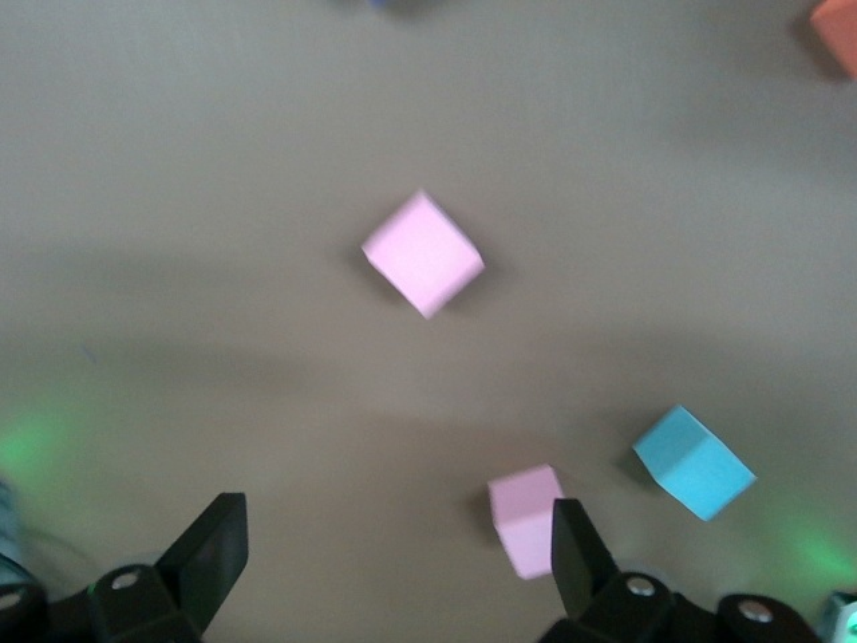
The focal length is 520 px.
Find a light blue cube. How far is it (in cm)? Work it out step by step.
Position in the image: (686, 458)
Opposite edges: (667, 490), (717, 439)
Span in pixels = √((717 − 667)² + (490 − 439)²) = 71 px
Physical span ≈ 5.9 cm
Depth = focal length × physical span ÷ span in pixels = 520 × 5.9 ÷ 71 = 43.2 cm
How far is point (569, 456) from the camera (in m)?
0.491
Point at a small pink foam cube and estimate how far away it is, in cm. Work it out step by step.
Position in the image: (522, 496)
Opposite edges: (517, 473), (548, 572)
Span in pixels = √((548 − 517)² + (572 − 473)²) = 104 px
Physical span ≈ 8.8 cm
Depth = focal length × physical span ÷ span in pixels = 520 × 8.8 ÷ 104 = 44.0 cm
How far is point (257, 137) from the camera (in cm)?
40.3
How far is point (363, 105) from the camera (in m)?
0.396
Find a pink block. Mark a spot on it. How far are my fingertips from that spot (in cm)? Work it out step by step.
Where the fingertips would meet: pixel (400, 523), depth ≈ 16.4 cm
Pink block: pixel (421, 251), depth ≈ 37.2 cm
Forward = object depth − fingertip depth = 37.2 − 16.4 = 20.8 cm
Right of the fingertips ≈ 0.2 cm
Down from the fingertips ≈ -11.7 cm
Distance = √(forward² + right² + down²) = √(20.8² + 0.2² + (-11.7)²) = 23.9 cm
